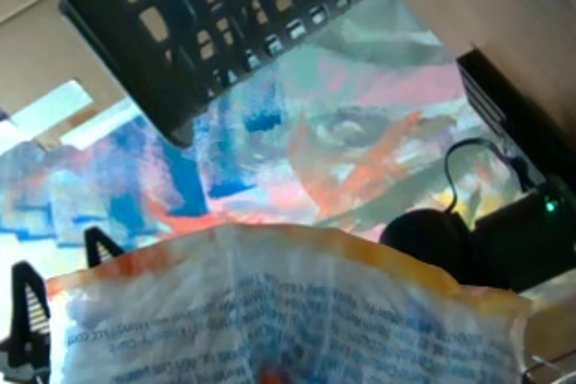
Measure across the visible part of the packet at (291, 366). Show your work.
Physical size ≈ 5.9 cm
Endpoints: (54, 366), (520, 366)
Apparent size = 520 − 54 = 466 px
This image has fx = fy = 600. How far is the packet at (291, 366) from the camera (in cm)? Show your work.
Distance from the camera = focal length × physical size ÷ apparent size = 600 × 5.9 ÷ 466 = 7.6 cm
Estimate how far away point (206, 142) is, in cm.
102.2
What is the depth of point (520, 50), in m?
0.452
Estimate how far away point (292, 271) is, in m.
0.079
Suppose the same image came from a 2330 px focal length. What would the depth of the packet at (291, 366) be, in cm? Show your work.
Distance from the camera = focal length × physical size ÷ apparent size = 2330 × 5.9 ÷ 466 = 29.5 cm
